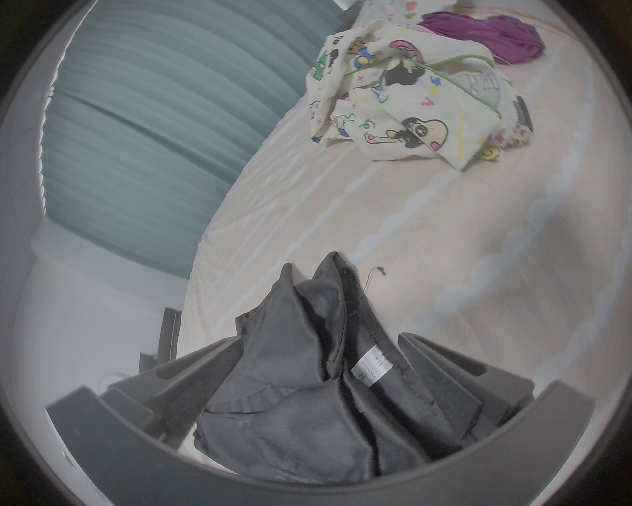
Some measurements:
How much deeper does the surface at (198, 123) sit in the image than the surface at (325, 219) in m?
0.718 m
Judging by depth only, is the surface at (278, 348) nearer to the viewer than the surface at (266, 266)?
Yes
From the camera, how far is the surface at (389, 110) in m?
0.121 m
